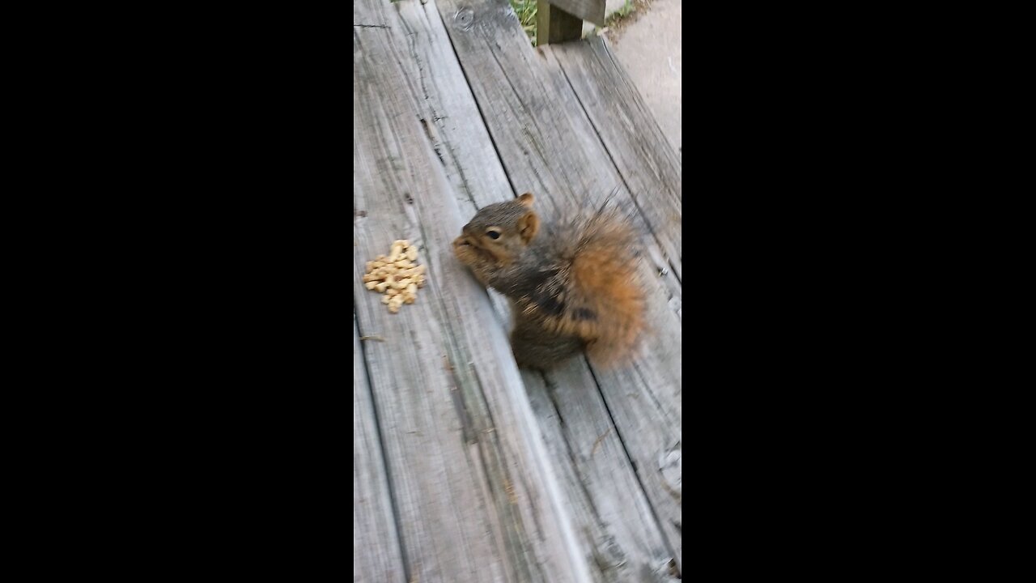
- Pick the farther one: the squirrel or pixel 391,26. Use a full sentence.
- Seen from the camera, of the squirrel and pixel 391,26 the further one is pixel 391,26.
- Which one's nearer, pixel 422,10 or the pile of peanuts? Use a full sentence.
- Of pixel 422,10 and the pile of peanuts, the shallower in depth is the pile of peanuts.
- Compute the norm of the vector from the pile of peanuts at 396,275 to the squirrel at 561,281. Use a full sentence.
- Going straight from the pile of peanuts at 396,275 to the squirrel at 561,281 covers 0.191 metres.
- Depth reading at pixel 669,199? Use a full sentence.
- Pixel 669,199 is at a depth of 1.173 metres.
